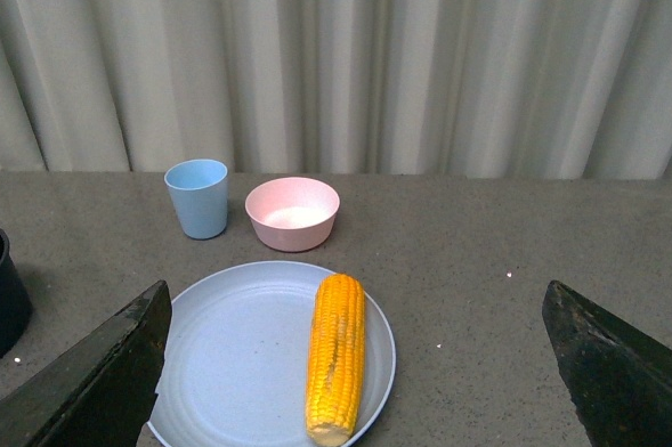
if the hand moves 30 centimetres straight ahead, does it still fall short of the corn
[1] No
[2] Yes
1
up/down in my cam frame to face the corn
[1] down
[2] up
1
